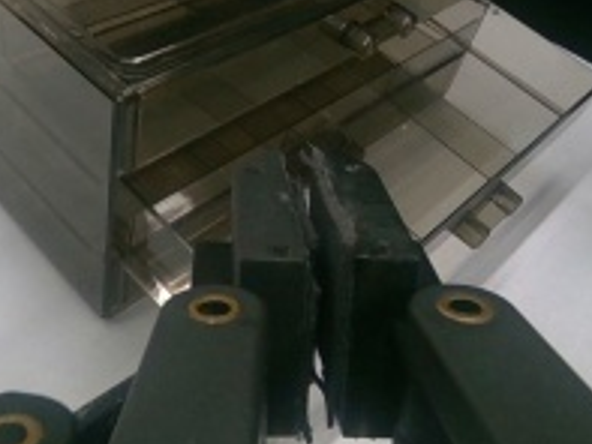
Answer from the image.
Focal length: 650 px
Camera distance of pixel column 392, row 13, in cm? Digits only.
24.1
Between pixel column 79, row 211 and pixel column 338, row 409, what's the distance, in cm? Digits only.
13.5
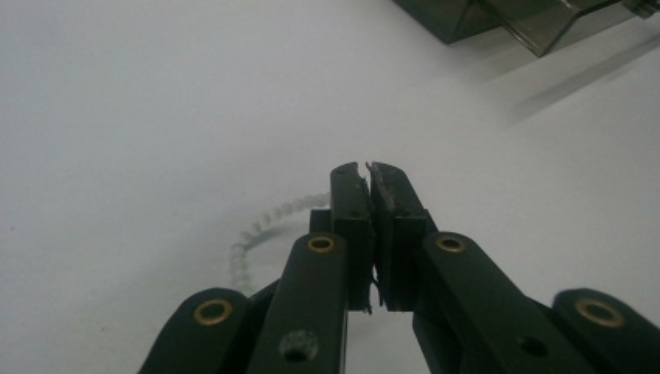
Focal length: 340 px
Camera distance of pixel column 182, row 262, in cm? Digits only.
14.5
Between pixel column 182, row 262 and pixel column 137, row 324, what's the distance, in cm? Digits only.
2.8
